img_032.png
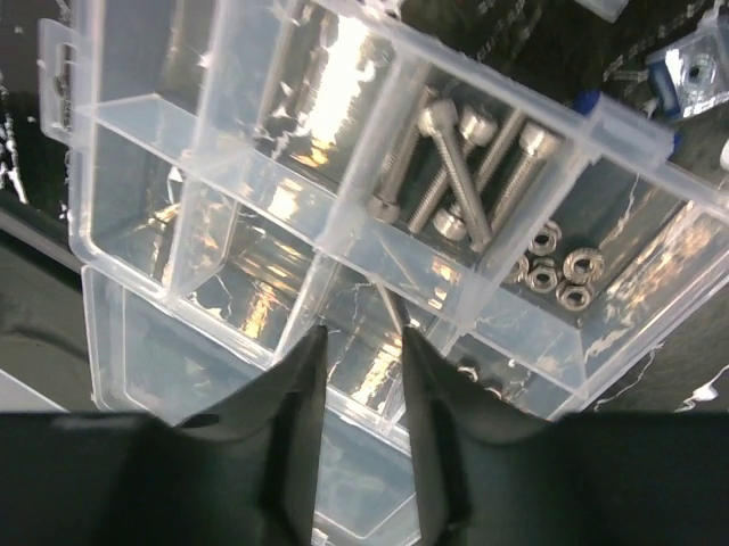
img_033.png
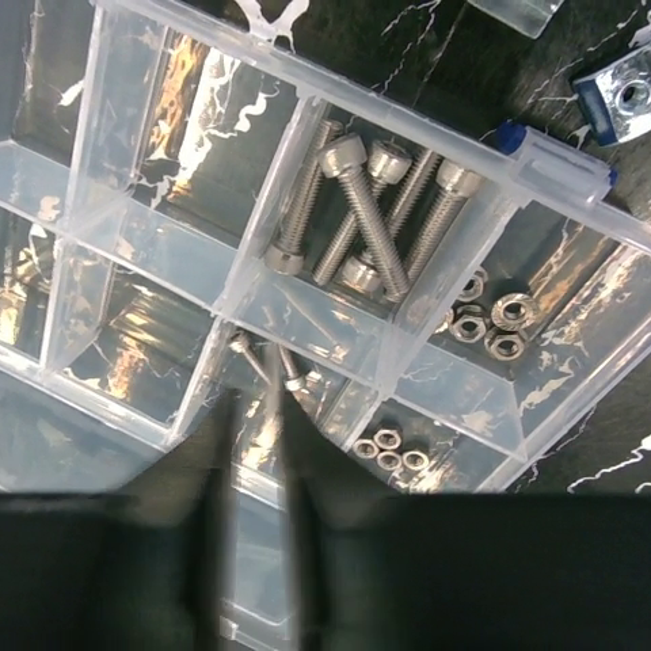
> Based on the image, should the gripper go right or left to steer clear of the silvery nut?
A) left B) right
A) left
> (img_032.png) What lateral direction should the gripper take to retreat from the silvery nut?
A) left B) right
A) left
